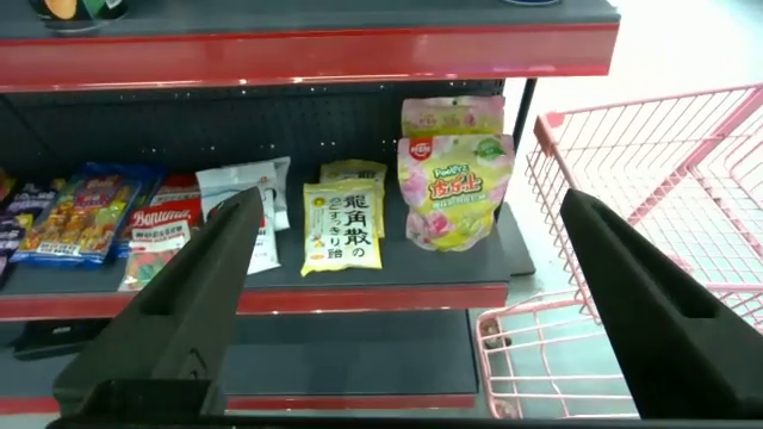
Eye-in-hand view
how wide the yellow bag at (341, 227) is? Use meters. I'd estimate 0.119 m.
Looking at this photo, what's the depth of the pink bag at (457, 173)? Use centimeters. The depth is 58.6 cm.
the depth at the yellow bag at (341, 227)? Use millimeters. The depth is 677 mm.
